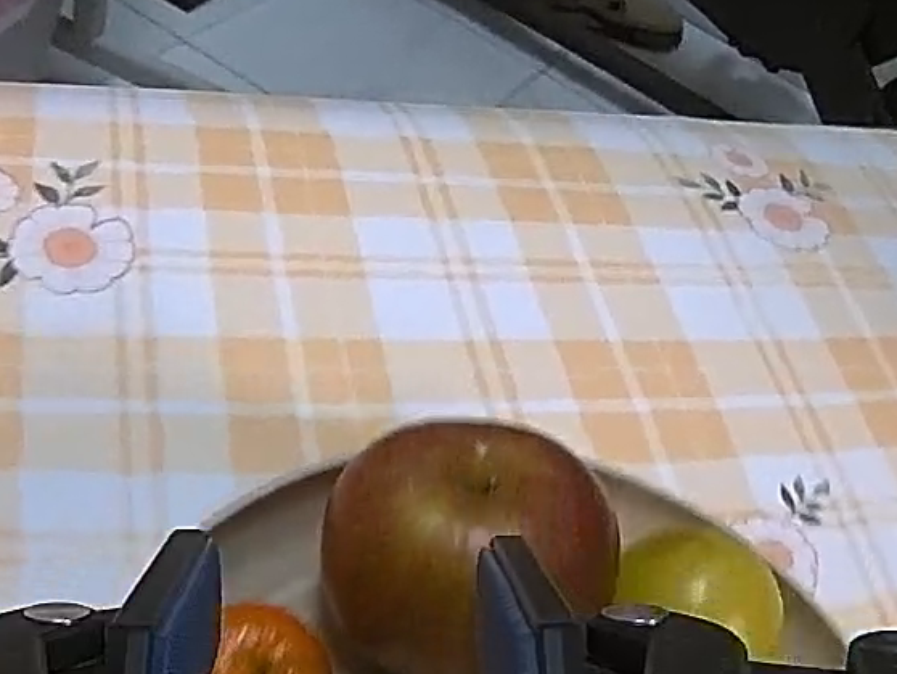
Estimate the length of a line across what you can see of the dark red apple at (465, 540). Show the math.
Physical size ≈ 6.5 cm
Opposite edges: (339, 634), (577, 458)
Apparent size = √((577 − 339)² + (634 − 458)²) = 296 px
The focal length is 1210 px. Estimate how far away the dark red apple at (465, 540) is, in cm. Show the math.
Depth = focal length × physical size ÷ apparent size = 1210 × 6.5 ÷ 296 = 26.6 cm
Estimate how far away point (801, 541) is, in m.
0.331
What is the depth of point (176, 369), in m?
0.336
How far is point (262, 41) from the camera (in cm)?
134.3
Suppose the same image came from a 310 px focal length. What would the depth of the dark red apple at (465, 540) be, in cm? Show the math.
Depth = focal length × physical size ÷ apparent size = 310 × 6.5 ÷ 296 = 6.8 cm
